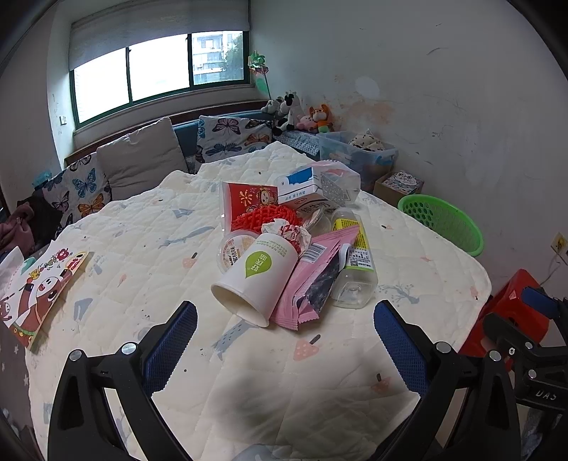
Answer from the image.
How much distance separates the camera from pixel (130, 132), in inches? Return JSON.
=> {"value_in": 56.2}
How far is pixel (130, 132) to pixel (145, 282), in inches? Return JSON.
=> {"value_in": 76.9}
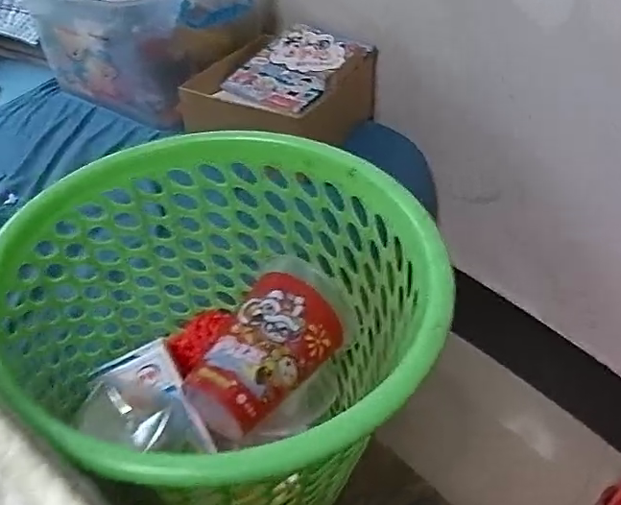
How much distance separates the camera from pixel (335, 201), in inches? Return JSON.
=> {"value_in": 16.0}
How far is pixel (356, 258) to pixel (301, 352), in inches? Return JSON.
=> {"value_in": 3.0}
